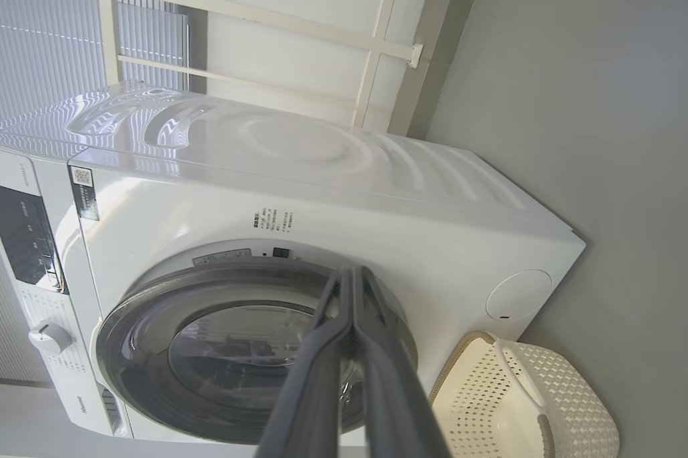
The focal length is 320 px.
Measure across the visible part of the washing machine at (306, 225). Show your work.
True size ≈ 81.6 cm
Edge pixels: (24, 314), (492, 168)
Size in the image = √((492 - 24)² + (314 - 168)²) = 490 px
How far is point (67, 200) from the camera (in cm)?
35.8
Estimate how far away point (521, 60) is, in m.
0.684
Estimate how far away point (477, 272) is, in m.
0.460
